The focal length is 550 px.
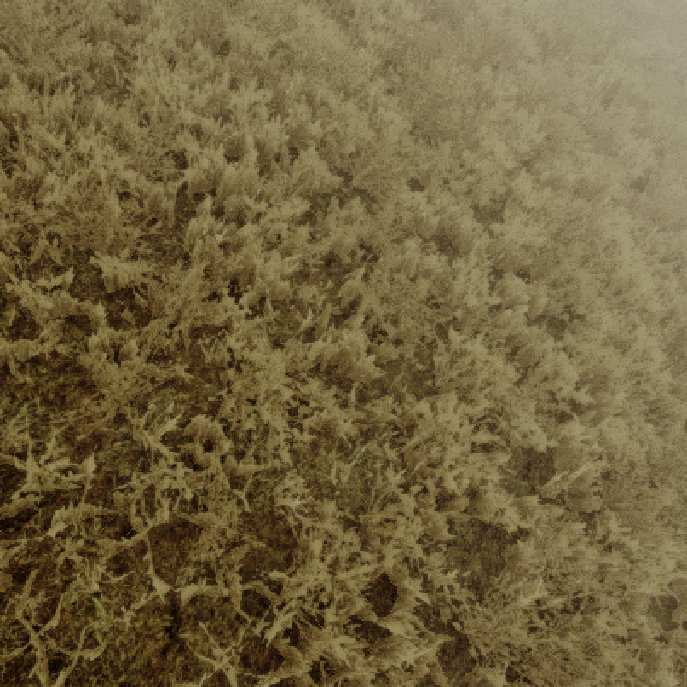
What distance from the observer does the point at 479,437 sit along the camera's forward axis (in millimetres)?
3628

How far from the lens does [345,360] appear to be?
3.90 metres

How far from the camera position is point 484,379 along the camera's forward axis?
397 cm

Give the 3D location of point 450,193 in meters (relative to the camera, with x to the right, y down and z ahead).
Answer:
(1.02, -1.44, 5.12)

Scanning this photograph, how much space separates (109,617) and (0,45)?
13.4ft

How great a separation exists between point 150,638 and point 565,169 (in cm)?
563

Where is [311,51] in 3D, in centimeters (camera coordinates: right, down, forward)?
(-31, -273, 486)

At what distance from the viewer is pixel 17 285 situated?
10.0 ft

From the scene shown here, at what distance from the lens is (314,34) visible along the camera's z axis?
4.94 metres

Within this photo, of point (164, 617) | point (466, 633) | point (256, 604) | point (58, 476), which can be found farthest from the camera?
point (466, 633)

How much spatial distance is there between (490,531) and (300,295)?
7.04ft

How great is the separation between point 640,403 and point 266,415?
354cm

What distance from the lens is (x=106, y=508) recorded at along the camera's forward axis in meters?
2.82

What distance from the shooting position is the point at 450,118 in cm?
560

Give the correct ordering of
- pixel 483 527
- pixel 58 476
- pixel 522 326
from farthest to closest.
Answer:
pixel 522 326, pixel 483 527, pixel 58 476

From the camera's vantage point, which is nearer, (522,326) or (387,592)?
(387,592)

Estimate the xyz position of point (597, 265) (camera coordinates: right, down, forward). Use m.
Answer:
(2.50, -0.80, 5.43)

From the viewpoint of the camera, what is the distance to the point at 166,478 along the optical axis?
3087 millimetres

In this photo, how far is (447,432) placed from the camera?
360 cm

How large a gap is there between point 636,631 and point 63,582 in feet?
12.0

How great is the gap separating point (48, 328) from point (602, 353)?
397 centimetres

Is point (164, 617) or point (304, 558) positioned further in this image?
point (304, 558)

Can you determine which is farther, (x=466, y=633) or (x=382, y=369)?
(x=382, y=369)
